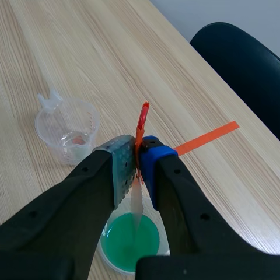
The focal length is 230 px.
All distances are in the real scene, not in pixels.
So how far is point (272, 156) from point (156, 226)?

29.4 centimetres

Kindly provide the distance between point (66, 15) and point (221, 11).

53.1 centimetres

Am I right that point (221, 11) is closer to the camera than point (156, 226), or not? (yes/no)

no

Distance from camera: which is greater, point (213, 181) or point (158, 228)?

point (213, 181)

Is point (66, 15) nearer to the camera than point (272, 156), or the other way round?

point (272, 156)

